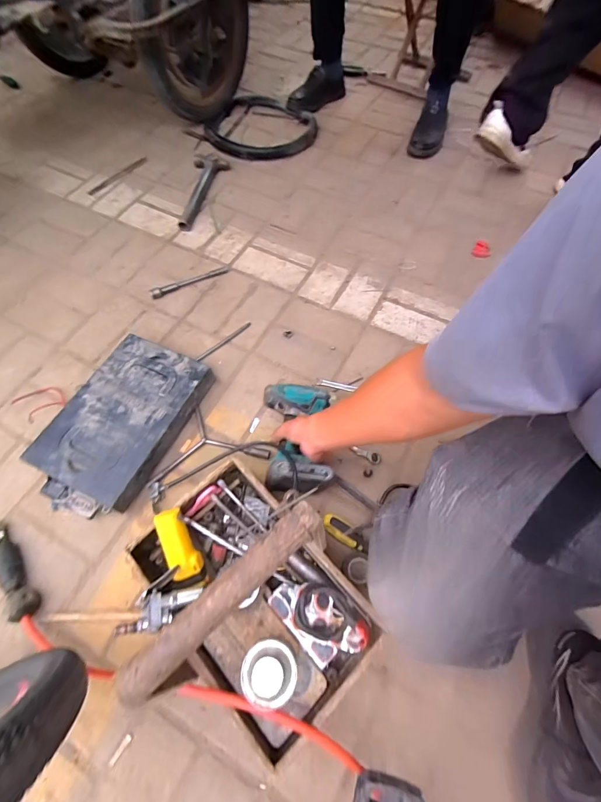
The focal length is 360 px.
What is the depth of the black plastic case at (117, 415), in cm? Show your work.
Edge pixels: (184, 355), (55, 503)
True size ≈ 38.3 cm
Size in pixels = √((184 - 55)² + (503 - 355)²) = 196 px
Depth = focal length × true size / size in pixels = 360 × 38.3 / 196 = 70.3 cm
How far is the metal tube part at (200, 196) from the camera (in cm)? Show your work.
Edge pixels: (224, 159), (179, 229)
True size ≈ 23.7 cm
Size in pixels = √((224 - 179)² + (229 - 159)²) = 83 px
Depth = focal length × true size / size in pixels = 360 × 23.7 / 83 = 102.8 cm
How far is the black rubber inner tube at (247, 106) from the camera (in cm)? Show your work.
Edge pixels: (206, 124), (307, 149)
True size ≈ 33.2 cm
Size in pixels = √((307 - 206)² + (149 - 124)²) = 104 px
Depth = focal length × true size / size in pixels = 360 × 33.2 / 104 = 114.9 cm
